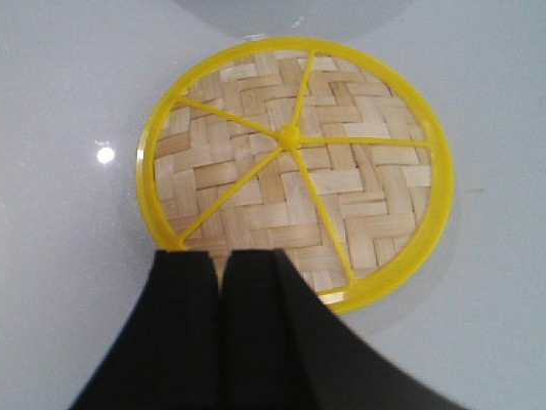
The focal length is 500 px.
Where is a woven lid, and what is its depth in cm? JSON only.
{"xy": [295, 164], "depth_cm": 33.7}
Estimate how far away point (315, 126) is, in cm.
35.0
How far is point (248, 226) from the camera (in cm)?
32.9
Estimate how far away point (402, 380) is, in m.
0.074
